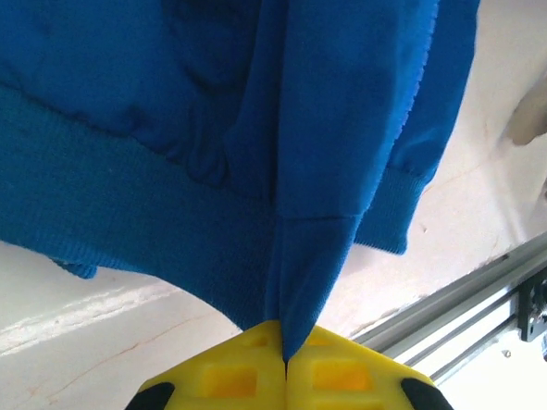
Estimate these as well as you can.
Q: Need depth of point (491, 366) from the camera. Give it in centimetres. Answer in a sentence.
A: The range from the camera to point (491, 366) is 35.7 cm.
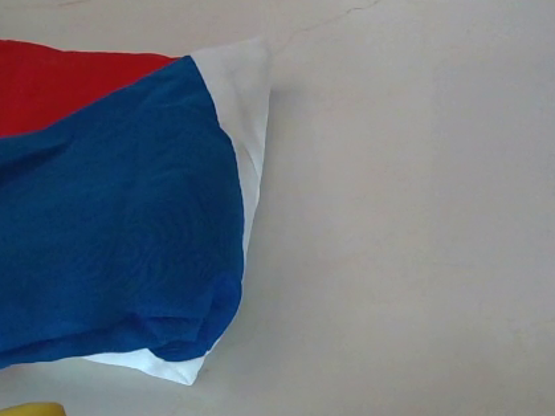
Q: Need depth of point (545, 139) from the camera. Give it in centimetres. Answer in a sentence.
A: The range from the camera to point (545, 139) is 21.4 cm.
